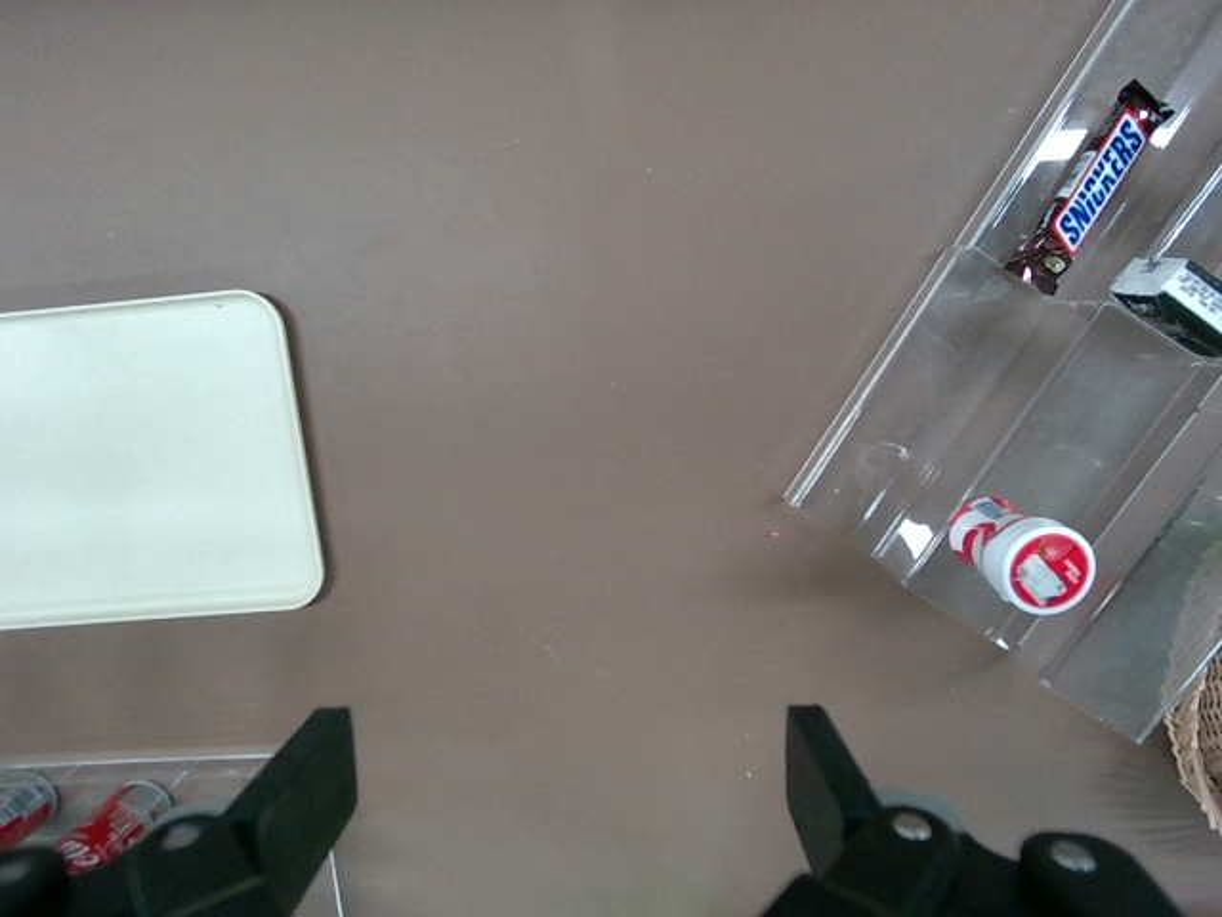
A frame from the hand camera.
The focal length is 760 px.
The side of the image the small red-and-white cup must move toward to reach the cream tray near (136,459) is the left.
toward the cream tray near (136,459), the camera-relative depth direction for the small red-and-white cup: farther
